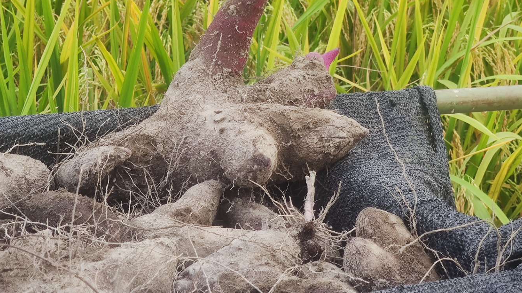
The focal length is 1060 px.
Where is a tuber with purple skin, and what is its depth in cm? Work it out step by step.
Position in the image: (224, 115)
Edge pixels: (68, 189), (337, 52)
Span in pixels = √((337 - 68)² + (189 - 52)²) = 302 px
Actual span ≈ 28.4 cm
Distance from the camera = focal length · actual span / span in pixels = 1060 · 28.4 / 302 = 99.7 cm
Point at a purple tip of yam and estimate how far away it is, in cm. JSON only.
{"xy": [243, 15], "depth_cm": 106.0}
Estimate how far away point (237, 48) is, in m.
1.072
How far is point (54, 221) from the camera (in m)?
0.907
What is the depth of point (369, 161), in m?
1.025
